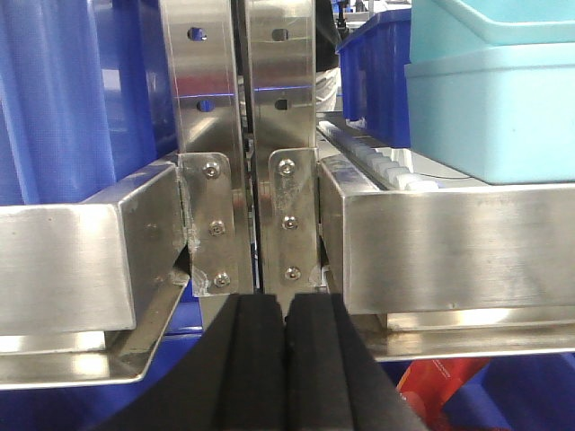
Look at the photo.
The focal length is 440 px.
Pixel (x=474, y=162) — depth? About 339 mm.
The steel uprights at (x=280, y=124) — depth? About 340 mm.
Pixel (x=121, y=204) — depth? About 223 mm.
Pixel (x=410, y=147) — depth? About 527 mm.
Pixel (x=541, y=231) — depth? About 238 mm.
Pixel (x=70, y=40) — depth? About 254 mm.
